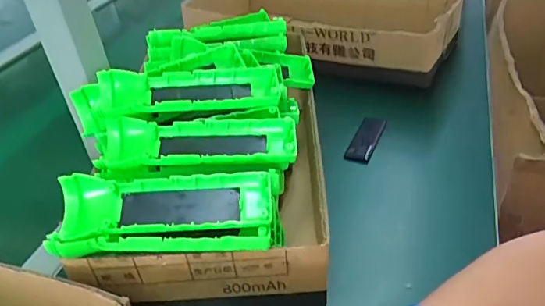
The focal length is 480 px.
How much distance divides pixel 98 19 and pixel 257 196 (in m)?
1.288

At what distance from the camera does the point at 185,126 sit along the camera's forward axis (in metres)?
0.409

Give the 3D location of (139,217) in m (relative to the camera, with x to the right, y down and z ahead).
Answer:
(-0.104, 0.050, 0.373)

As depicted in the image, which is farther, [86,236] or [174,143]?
[174,143]

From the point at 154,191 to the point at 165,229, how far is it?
0.038m

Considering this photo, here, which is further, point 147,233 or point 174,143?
point 174,143

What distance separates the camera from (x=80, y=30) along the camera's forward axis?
467 mm

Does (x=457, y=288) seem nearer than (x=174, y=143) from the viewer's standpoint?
Yes

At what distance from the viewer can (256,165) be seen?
1.286 ft

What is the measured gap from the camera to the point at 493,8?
0.828 meters

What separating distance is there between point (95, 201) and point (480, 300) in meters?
0.297

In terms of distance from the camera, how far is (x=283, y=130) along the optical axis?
414mm

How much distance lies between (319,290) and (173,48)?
0.318 meters

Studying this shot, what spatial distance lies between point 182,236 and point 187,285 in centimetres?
5.1

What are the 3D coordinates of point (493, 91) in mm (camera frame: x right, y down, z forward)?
(300, -83, 647)

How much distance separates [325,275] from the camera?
14.88 inches

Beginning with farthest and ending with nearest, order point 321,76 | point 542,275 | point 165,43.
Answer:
point 321,76 > point 165,43 > point 542,275

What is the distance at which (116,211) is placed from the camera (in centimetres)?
36.7

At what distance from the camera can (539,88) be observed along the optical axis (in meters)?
0.969

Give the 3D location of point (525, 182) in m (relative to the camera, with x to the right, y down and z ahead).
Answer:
(0.261, 0.030, 0.492)

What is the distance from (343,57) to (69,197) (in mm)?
441

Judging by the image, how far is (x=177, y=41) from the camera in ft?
1.780

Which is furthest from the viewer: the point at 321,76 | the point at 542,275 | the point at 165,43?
the point at 321,76
